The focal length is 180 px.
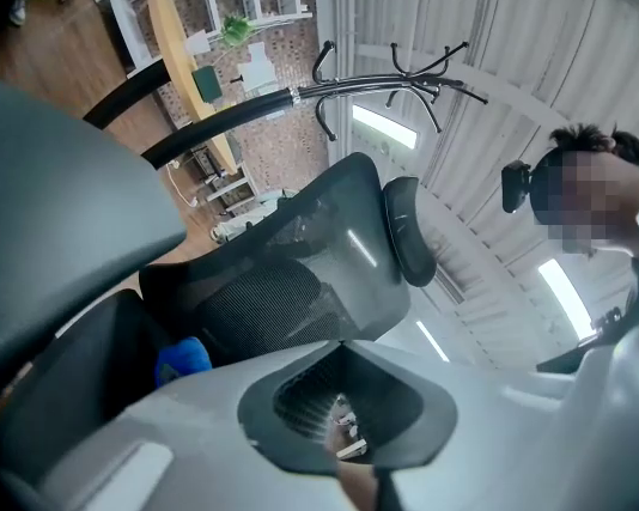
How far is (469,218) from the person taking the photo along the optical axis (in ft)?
5.625

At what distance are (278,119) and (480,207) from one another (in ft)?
9.560

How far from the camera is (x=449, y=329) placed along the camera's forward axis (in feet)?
8.663

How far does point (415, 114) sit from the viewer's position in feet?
5.342

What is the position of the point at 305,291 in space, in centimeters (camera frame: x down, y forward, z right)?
(7.0, 35.0, -2.7)

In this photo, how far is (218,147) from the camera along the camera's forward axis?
0.486m

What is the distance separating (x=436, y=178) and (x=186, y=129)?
2.499 m

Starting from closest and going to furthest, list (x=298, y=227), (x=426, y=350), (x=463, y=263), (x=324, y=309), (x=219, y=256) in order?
(x=219, y=256), (x=298, y=227), (x=324, y=309), (x=463, y=263), (x=426, y=350)

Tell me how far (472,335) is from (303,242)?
3.712 metres

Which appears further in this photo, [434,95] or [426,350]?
[426,350]

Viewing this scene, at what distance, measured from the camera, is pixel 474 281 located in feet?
6.597

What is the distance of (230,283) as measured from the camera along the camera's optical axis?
27.0cm

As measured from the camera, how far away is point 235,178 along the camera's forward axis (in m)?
2.530

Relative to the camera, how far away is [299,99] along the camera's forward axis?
1.105 feet

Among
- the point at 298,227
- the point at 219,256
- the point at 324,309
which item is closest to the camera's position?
the point at 219,256

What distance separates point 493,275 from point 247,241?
8.128ft

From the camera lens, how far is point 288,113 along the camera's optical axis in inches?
87.94

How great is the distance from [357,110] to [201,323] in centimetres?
252.6

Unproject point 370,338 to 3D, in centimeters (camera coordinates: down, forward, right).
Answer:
(23.8, 47.9, 14.2)

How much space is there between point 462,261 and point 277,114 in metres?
3.386

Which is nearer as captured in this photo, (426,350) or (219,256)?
(219,256)

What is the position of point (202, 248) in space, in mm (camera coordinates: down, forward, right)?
(-61, 1599, -1124)

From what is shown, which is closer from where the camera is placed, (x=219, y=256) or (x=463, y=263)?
(x=219, y=256)
